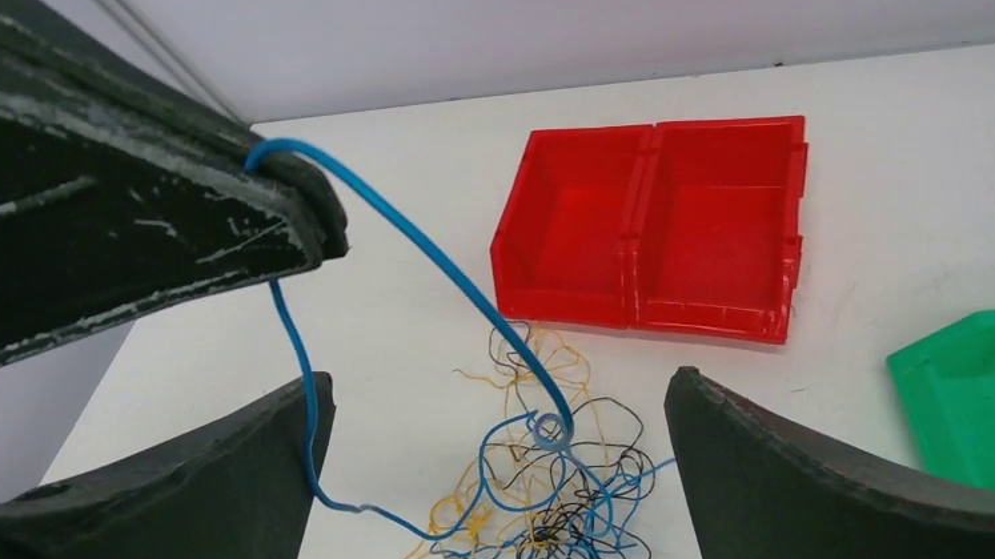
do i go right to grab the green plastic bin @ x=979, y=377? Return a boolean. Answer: true
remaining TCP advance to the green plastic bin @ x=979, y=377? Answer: To be level with the green plastic bin @ x=979, y=377, the gripper must still advance 12.6 cm.
